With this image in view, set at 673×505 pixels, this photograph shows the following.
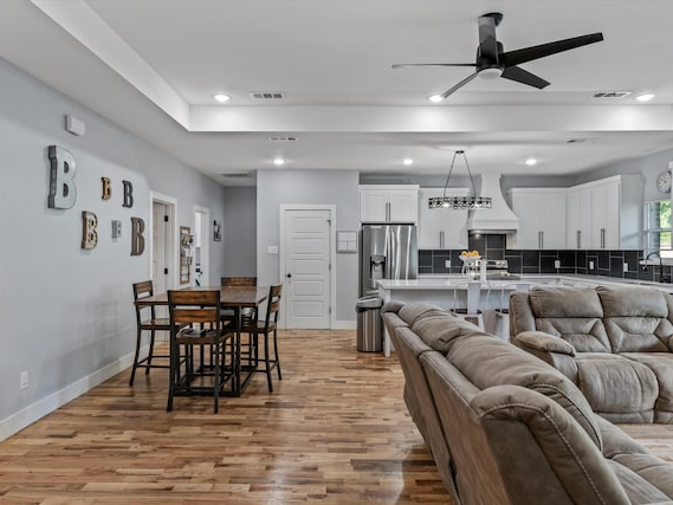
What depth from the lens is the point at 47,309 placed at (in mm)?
3679

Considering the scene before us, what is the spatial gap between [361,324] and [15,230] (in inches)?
153

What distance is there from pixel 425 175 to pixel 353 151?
2491 millimetres

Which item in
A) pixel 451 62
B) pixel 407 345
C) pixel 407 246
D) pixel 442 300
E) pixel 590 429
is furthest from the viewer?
pixel 407 246

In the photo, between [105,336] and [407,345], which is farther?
[105,336]

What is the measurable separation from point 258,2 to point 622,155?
18.8ft

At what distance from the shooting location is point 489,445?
1.14 m

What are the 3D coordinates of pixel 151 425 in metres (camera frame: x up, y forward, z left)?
(-1.28, 3.47, 1.36)

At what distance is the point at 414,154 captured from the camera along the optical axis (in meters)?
6.38

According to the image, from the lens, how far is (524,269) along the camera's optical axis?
8.44 metres

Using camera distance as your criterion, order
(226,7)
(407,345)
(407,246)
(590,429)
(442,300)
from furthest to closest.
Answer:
(407,246), (442,300), (226,7), (407,345), (590,429)

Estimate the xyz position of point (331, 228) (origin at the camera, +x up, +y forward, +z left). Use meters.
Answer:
(0.38, 7.62, 0.08)

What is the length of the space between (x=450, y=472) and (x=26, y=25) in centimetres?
330

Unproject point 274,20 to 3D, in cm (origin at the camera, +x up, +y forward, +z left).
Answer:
(155, 316, 41)

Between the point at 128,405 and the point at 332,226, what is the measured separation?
441cm

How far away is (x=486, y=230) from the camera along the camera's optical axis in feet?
26.3

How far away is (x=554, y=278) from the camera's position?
7.87 meters

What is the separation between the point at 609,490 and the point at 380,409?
9.19ft

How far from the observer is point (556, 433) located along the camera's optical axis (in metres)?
1.10

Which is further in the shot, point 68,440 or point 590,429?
point 68,440

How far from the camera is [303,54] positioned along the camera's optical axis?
3728 mm

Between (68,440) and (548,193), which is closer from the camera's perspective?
(68,440)

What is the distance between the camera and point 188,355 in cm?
472
